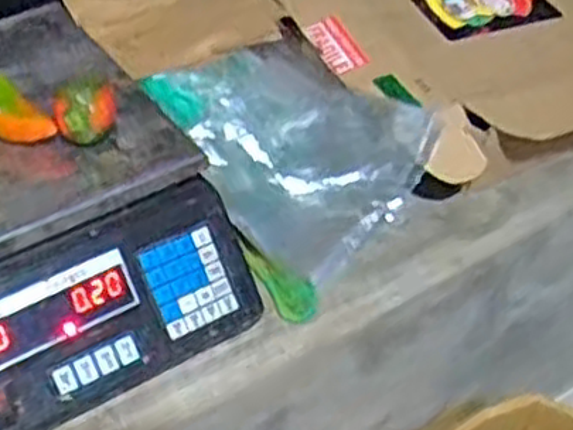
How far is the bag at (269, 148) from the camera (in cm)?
76.4
